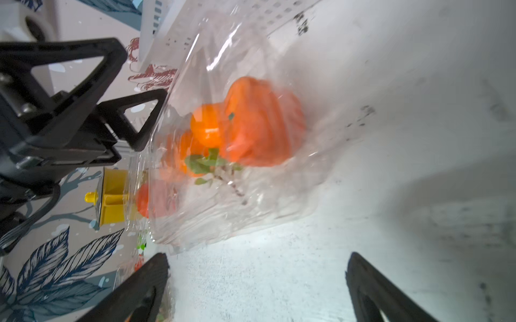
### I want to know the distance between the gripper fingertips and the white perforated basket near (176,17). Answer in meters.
Roughly 0.225 meters.

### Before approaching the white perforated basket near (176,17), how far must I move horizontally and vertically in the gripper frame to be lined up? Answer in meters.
0.085 meters left and 0.127 meters up.

